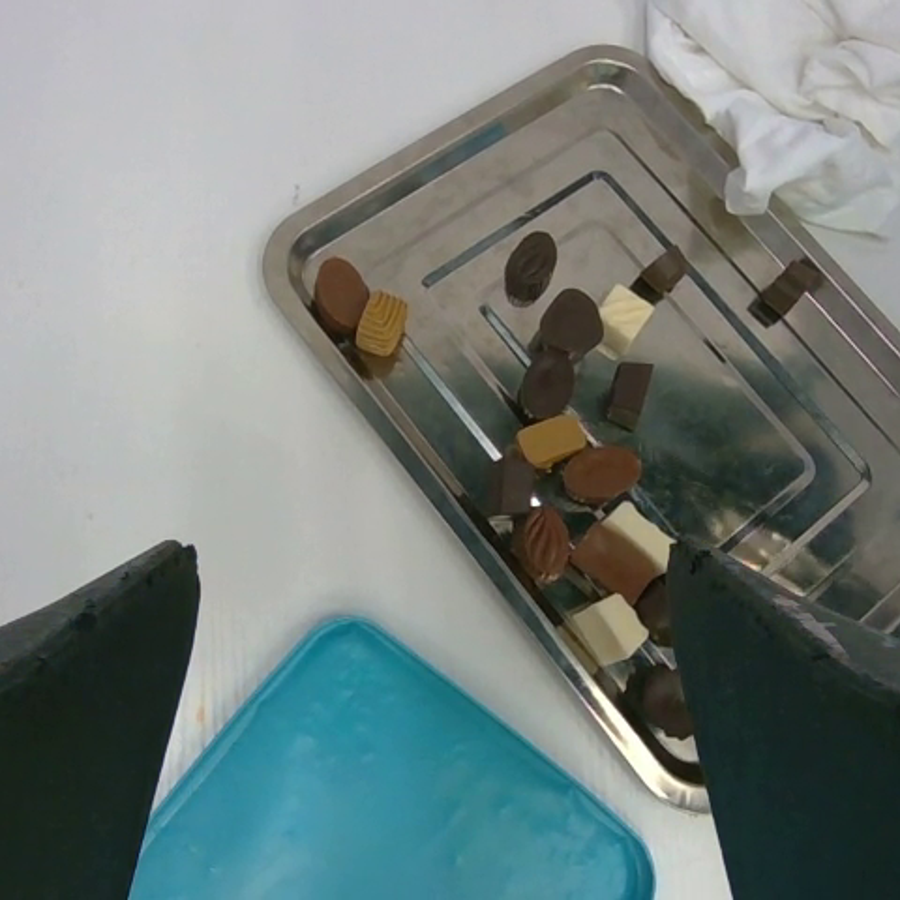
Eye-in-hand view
- How far should I advance the hand so its fingertips are level with the square stainless steel tray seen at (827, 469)? A rough figure will do.
- ~0.17m.
- Gripper needs to go left or right to reach the square stainless steel tray?
- Right.
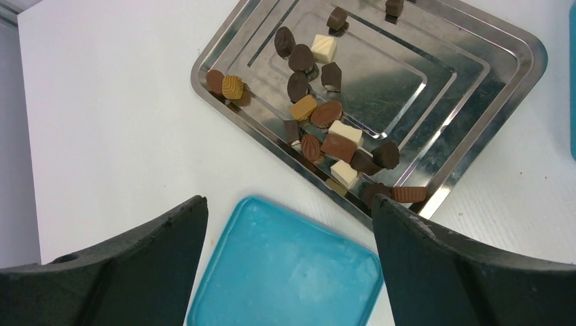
- How far should I advance the hand so its fingertips are level with the square stainless steel tray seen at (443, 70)? A rough figure will do.
- ~0.20m.
- Gripper needs to go left or right to reach the square stainless steel tray?
- Right.
